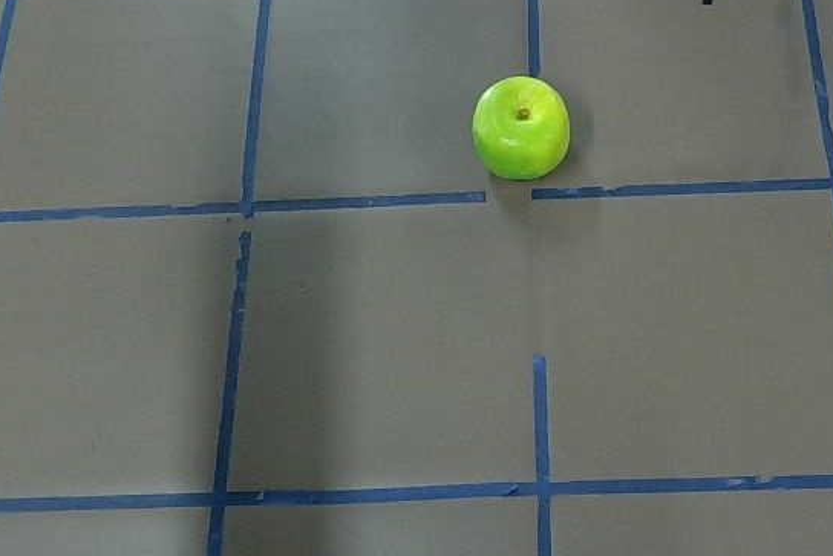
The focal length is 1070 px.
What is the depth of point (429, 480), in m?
0.792
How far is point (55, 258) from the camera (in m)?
0.889
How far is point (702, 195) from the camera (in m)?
0.873
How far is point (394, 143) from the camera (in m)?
0.911
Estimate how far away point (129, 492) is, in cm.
80.0
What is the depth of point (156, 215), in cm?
90.0
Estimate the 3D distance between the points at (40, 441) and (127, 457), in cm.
7.3
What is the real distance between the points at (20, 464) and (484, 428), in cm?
35.4
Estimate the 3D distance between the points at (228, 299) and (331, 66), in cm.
22.6
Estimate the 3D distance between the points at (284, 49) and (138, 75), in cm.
13.2
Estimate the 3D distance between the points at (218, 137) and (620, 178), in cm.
34.7
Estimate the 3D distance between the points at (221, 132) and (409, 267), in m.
0.212
